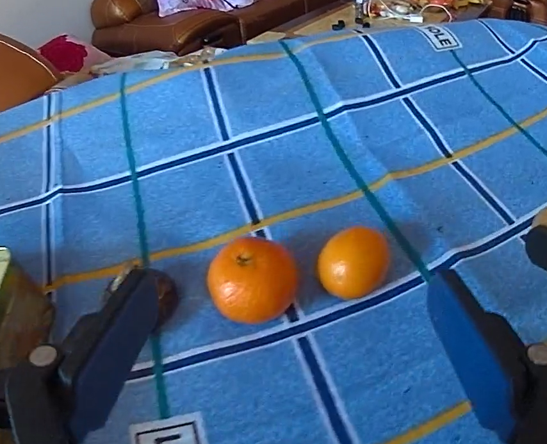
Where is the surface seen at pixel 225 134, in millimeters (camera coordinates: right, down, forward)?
(-37, -67, 296)

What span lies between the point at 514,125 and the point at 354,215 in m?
0.17

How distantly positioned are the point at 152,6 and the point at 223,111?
7.195ft

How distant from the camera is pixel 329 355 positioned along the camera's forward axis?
0.19 m

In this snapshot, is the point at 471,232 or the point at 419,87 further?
the point at 419,87

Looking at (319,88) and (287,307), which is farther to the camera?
(319,88)

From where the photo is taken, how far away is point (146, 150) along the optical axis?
0.957 feet

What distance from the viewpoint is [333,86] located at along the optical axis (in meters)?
0.31

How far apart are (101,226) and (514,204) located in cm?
28.9

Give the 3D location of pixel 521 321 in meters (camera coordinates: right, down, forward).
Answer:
(0.129, 0.057, 0.172)

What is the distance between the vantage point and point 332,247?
0.20 meters

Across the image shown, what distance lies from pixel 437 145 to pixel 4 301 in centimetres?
30.9

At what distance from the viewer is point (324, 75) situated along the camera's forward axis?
311 millimetres

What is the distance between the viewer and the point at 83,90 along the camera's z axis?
31.3 cm

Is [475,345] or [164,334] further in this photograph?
[164,334]

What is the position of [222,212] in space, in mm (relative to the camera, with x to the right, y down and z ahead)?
(-35, -6, 265)

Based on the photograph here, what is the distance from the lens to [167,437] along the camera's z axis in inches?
6.40

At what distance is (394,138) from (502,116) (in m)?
0.10

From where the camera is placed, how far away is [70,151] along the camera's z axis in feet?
0.97

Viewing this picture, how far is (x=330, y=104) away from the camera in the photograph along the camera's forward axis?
303 millimetres

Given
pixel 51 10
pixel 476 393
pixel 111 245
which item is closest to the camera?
pixel 476 393

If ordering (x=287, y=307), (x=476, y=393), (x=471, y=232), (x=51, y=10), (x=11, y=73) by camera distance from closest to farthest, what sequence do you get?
(x=476, y=393) < (x=287, y=307) < (x=471, y=232) < (x=11, y=73) < (x=51, y=10)

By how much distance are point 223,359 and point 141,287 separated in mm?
102
